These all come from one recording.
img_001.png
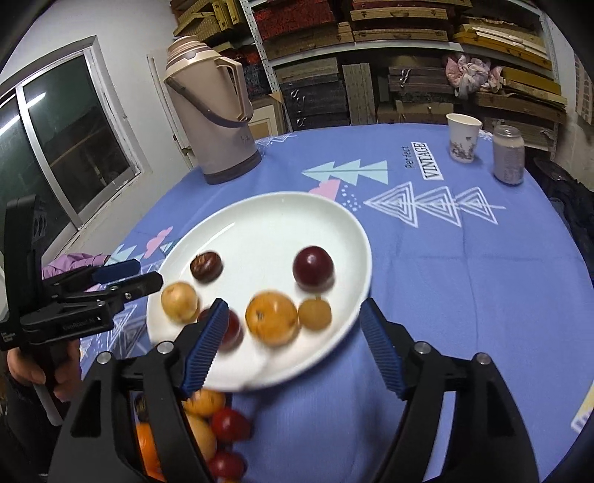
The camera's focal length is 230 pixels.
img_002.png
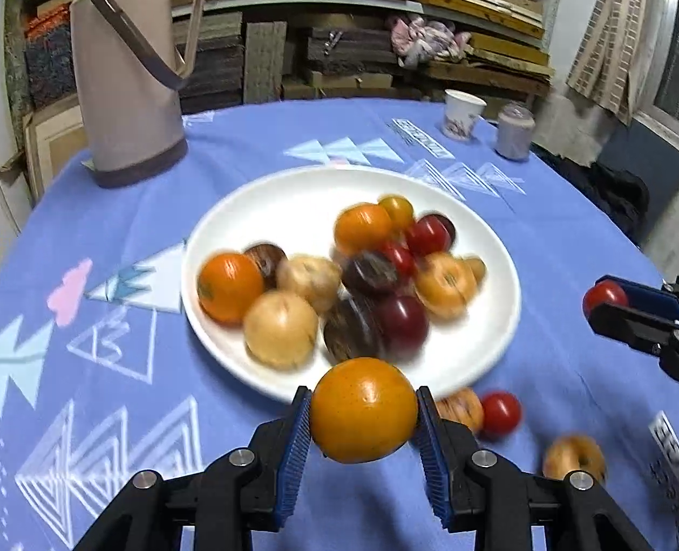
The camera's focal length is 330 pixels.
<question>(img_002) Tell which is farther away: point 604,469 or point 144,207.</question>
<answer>point 144,207</answer>
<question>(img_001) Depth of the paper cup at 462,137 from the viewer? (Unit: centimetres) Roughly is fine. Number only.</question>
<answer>29</answer>
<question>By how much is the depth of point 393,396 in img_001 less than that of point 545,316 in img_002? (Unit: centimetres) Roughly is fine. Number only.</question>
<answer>12</answer>
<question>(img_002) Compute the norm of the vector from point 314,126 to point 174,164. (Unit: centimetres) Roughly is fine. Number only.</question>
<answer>24</answer>
